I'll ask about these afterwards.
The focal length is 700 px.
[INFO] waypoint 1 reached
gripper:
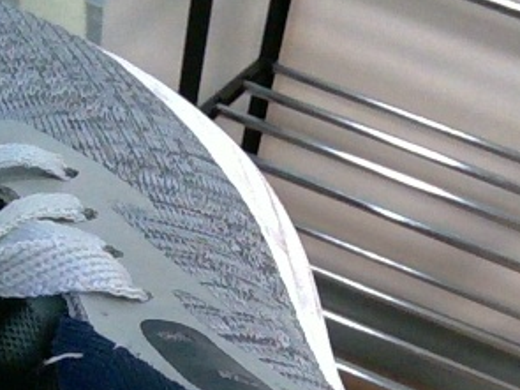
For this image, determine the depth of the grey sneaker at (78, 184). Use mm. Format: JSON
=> {"answer_mm": 128}
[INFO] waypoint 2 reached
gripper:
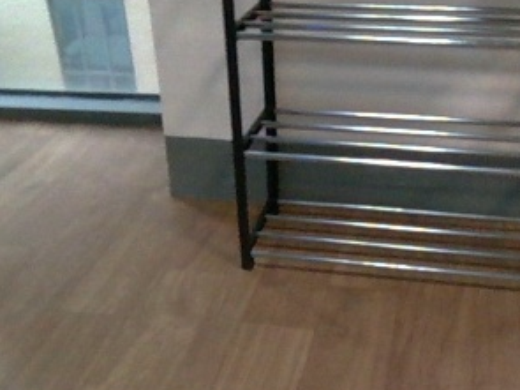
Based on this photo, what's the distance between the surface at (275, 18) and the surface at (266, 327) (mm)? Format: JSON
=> {"answer_mm": 474}
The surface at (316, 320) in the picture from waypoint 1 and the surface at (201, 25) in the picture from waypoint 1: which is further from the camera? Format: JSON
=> {"answer": "surface at (201, 25) in the picture from waypoint 1"}
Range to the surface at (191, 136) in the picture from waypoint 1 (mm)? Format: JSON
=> {"answer_mm": 164}
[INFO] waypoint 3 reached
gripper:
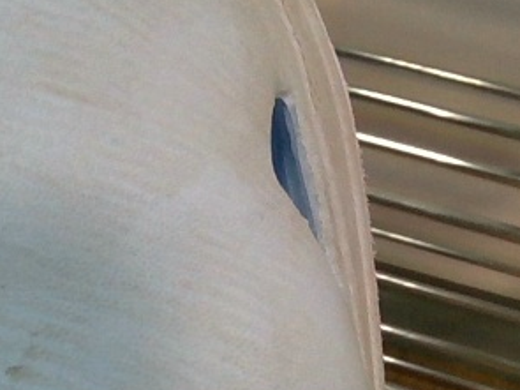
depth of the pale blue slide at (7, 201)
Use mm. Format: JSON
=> {"answer_mm": 68}
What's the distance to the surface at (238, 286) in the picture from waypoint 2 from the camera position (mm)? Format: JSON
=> {"answer_mm": 1065}
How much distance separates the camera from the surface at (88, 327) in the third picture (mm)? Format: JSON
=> {"answer_mm": 63}
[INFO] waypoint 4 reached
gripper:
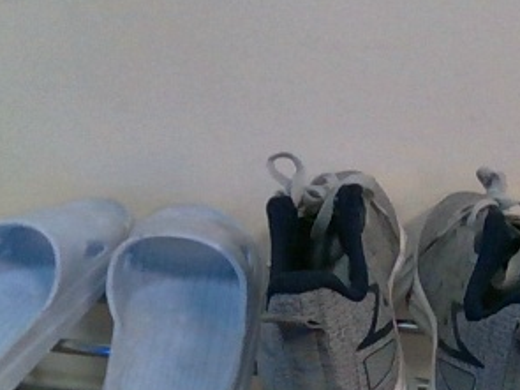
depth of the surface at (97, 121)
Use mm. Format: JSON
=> {"answer_mm": 527}
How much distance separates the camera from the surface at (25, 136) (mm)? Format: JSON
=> {"answer_mm": 546}
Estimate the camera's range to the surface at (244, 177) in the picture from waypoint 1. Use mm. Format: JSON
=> {"answer_mm": 167}
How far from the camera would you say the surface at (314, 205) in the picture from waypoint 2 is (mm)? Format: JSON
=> {"answer_mm": 1304}
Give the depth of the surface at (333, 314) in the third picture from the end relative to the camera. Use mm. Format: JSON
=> {"answer_mm": 982}
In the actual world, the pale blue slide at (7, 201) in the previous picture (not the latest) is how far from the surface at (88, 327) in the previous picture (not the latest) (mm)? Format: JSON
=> {"answer_mm": 15}
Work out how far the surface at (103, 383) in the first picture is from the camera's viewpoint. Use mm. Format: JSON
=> {"answer_mm": 76}
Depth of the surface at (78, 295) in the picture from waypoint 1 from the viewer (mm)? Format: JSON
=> {"answer_mm": 91}
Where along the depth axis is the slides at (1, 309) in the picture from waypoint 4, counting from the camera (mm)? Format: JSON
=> {"answer_mm": 436}
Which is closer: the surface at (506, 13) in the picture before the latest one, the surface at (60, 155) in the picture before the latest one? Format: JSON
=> {"answer": "surface at (60, 155) in the picture before the latest one"}
